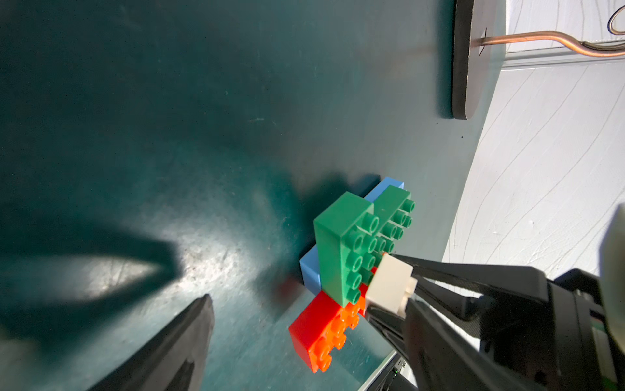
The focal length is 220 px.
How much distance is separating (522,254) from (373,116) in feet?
2.145

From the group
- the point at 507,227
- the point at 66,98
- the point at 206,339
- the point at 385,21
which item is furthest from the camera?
the point at 507,227

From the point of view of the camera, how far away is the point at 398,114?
215 millimetres

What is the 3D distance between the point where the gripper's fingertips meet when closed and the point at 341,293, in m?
0.037

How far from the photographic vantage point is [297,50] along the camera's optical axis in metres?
0.115

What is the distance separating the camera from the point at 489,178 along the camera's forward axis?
24.01 inches

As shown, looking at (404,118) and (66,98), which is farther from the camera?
(404,118)

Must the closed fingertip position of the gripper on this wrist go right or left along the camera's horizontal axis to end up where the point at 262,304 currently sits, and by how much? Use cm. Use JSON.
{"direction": "left", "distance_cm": 3.1}

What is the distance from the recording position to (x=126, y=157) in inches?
2.98

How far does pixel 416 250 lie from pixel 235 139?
0.382 m

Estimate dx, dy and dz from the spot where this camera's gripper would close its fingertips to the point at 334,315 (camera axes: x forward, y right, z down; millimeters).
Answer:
(37, 15, 20)

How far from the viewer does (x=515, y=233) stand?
569mm

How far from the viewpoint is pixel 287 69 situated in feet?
0.371

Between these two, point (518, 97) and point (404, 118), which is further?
point (518, 97)

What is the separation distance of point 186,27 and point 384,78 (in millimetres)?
151

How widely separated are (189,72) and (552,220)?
2.593 ft

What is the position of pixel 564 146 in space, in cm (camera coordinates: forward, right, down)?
(53.5, 62.5, -10.1)

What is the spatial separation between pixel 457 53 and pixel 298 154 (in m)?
0.282

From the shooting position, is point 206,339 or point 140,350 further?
point 206,339

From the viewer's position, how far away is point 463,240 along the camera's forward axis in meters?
0.629

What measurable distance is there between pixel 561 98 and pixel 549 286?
707 millimetres

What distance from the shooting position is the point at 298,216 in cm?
14.6

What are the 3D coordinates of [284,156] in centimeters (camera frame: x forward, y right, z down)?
(12.6, -1.4, -1.8)

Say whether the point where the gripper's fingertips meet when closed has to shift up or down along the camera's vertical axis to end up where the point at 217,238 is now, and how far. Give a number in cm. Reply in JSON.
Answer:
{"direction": "up", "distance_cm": 2.8}

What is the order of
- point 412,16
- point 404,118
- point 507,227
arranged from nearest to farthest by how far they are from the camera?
point 412,16 < point 404,118 < point 507,227

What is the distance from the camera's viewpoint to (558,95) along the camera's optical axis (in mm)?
551

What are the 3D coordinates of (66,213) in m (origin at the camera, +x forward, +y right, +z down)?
(0.069, -0.077, 0.007)
